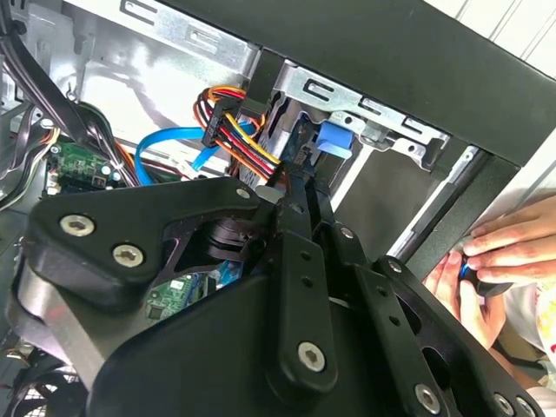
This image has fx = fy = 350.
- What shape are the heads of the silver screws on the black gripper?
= The screw heads are round.
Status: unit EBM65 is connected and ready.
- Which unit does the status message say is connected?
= EBM65
- Is the spot at column 334, row 138 at less than 12 in from the camera?
= Yes
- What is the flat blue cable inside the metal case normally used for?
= It is normally used to carry data between parts of a computer, such as a drive and the main board.
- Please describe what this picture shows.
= A black robot gripper reaches over an open computer case with colourful wires, a blue cable and green circuit boards, while a person's hands hold something small at the right.
